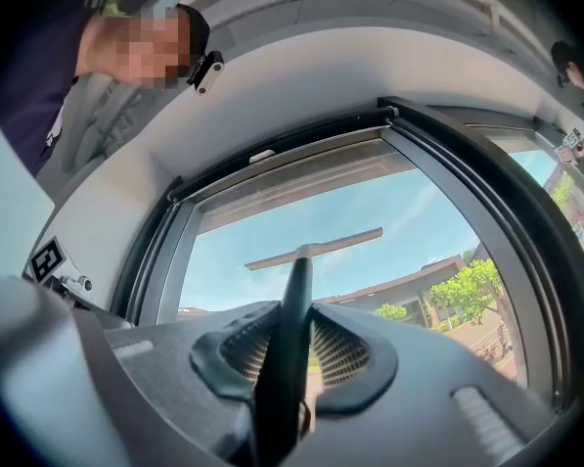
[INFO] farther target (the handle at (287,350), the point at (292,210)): the point at (292,210)
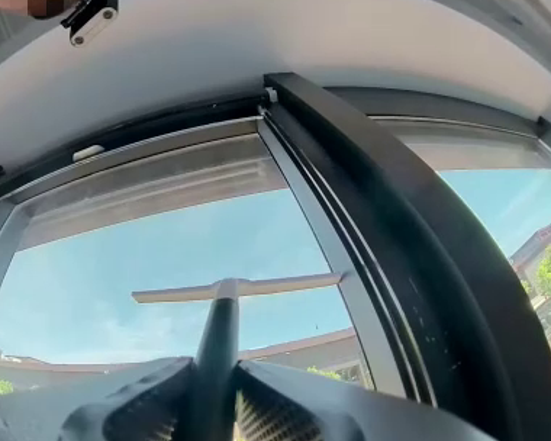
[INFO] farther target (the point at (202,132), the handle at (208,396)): the point at (202,132)
